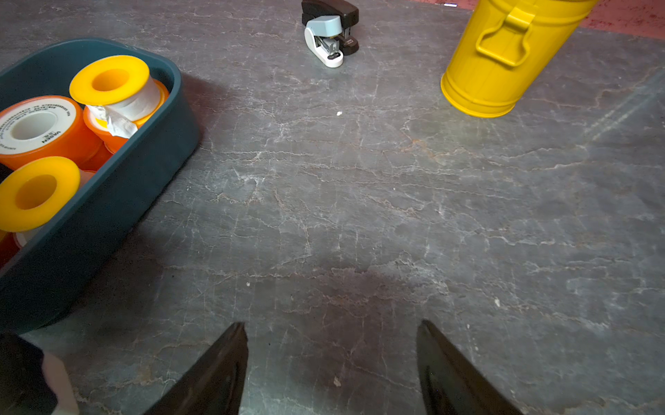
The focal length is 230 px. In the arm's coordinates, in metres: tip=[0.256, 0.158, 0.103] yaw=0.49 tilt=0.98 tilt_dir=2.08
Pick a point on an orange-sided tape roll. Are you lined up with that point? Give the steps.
Orange-sided tape roll: pixel (61, 137)
Spot straight below the gripper: (331, 340)
Gap right in the image ≈ -0.224 m
Gap up in the image ≈ 0.134 m
Image right, in the arm's axes = (cos(yaw), sin(yaw)) = (cos(0.49), sin(0.49)) = (0.882, 0.471)
Image up, in the arm's axes = (-sin(yaw), cos(yaw)) = (-0.471, 0.882)
Move = gap right · image right + gap up · image up = -0.224 · (0.882, 0.471) + 0.134 · (-0.471, 0.882) = (-0.261, 0.013) m
New position = tip + move = (0.256, 0.158) + (-0.261, 0.013) = (-0.005, 0.171) m
Length of the move = √((-0.261)² + 0.013²) = 0.261 m
Lined up (within 0.02 m)? 0.261 ≥ 0.02, so no
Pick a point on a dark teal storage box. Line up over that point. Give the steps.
Dark teal storage box: pixel (56, 271)
Spot straight below the gripper: (331, 340)
Gap right in the image ≈ -0.187 m
Gap up in the image ≈ 0.035 m
Image right, in the arm's axes = (cos(yaw), sin(yaw)) = (cos(0.49), sin(0.49)) = (0.882, 0.471)
Image up, in the arm's axes = (-sin(yaw), cos(yaw)) = (-0.471, 0.882)
Move = gap right · image right + gap up · image up = -0.187 · (0.882, 0.471) + 0.035 · (-0.471, 0.882) = (-0.181, -0.057) m
New position = tip + move = (0.256, 0.158) + (-0.181, -0.057) = (0.075, 0.101) m
Length of the move = √((-0.181)² + (-0.057)²) = 0.190 m
Lined up before moving (within 0.02 m)? 0.190 ≥ 0.02, so no
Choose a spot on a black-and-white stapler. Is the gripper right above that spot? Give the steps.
Black-and-white stapler: pixel (329, 16)
Spot straight below the gripper: (331, 340)
Gap right in the image ≈ -0.004 m
Gap up in the image ≈ 0.335 m
Image right, in the arm's axes = (cos(yaw), sin(yaw)) = (cos(0.49), sin(0.49)) = (0.882, 0.471)
Image up, in the arm's axes = (-sin(yaw), cos(yaw)) = (-0.471, 0.882)
Move = gap right · image right + gap up · image up = -0.004 · (0.882, 0.471) + 0.335 · (-0.471, 0.882) = (-0.161, 0.294) m
New position = tip + move = (0.256, 0.158) + (-0.161, 0.294) = (0.095, 0.452) m
Length of the move = √((-0.161)² + 0.294²) = 0.335 m
Lined up (within 0.02 m)? 0.335 ≥ 0.02, so no
